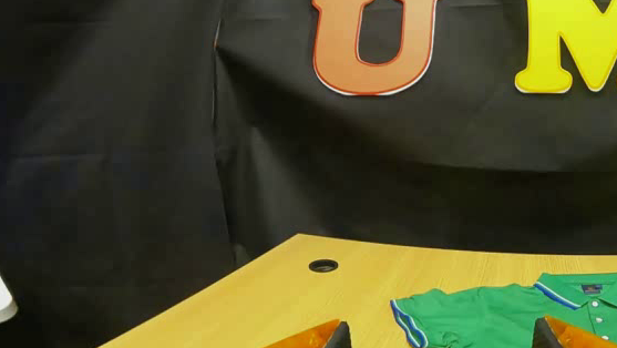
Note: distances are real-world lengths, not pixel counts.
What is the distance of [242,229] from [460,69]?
2.310 feet

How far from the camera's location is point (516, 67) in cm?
52.9

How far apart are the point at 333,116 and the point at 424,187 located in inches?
9.96

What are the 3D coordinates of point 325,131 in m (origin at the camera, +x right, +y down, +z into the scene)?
(0.034, -0.104, 0.772)

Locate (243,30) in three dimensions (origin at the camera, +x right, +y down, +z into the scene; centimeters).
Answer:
(-19.4, -39.3, 82.9)

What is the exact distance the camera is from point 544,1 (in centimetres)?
46.3

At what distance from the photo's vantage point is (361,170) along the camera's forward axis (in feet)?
2.437

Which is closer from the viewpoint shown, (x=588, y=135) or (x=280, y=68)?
(x=588, y=135)

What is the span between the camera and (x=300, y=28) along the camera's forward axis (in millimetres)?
763

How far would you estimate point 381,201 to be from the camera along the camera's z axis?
73.1 centimetres

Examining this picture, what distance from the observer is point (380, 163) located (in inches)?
28.16

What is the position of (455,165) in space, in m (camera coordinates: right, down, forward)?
(0.273, -0.018, 0.620)

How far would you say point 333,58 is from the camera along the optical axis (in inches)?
28.76

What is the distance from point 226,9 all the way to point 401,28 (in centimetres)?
48.9

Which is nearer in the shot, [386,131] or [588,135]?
[588,135]

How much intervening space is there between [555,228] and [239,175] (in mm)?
752

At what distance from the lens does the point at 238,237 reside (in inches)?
37.92

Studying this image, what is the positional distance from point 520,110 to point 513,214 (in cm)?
22.8

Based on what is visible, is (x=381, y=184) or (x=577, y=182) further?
(x=381, y=184)

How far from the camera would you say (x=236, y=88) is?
887mm

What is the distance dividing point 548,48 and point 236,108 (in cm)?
72.9
